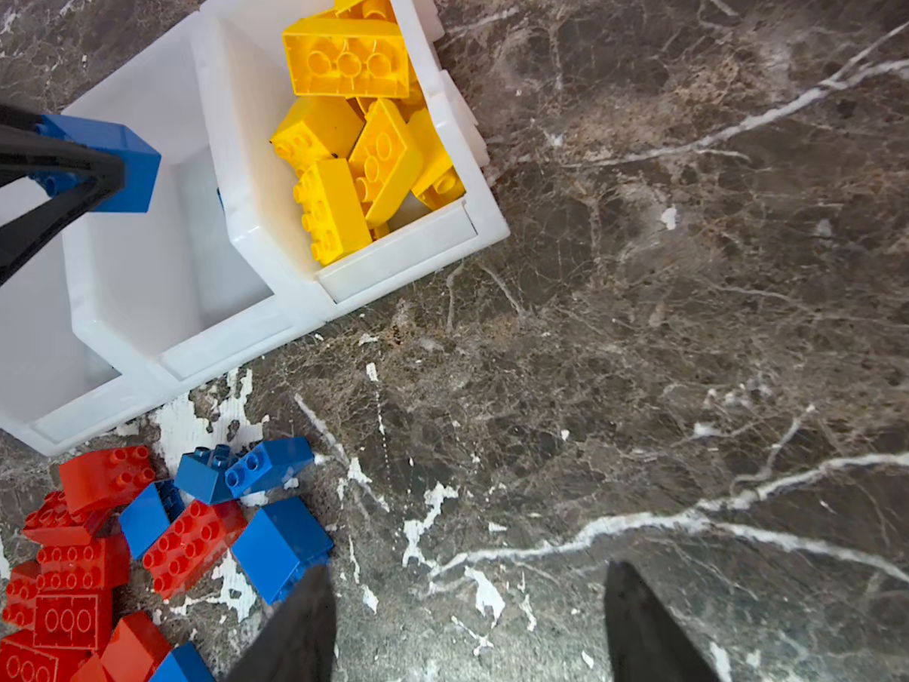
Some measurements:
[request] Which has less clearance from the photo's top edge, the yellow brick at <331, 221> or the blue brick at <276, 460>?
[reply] the yellow brick
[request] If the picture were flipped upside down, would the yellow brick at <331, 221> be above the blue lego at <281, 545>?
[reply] no
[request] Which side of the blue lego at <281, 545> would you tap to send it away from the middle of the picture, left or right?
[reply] right
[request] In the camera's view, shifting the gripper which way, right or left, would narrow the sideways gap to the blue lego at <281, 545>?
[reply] left
